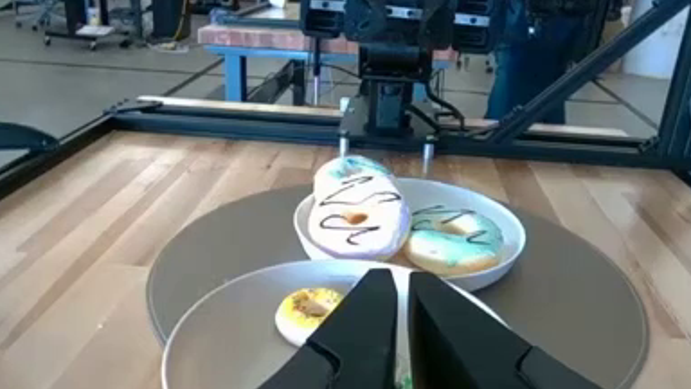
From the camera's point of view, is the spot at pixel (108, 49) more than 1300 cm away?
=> Nope.
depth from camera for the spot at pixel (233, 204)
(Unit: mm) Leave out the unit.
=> 577
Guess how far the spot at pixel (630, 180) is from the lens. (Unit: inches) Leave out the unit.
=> 28.0
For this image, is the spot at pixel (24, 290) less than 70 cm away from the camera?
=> Yep.
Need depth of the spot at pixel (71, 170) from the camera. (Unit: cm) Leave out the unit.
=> 65.0
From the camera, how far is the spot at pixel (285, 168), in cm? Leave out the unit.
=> 68.9
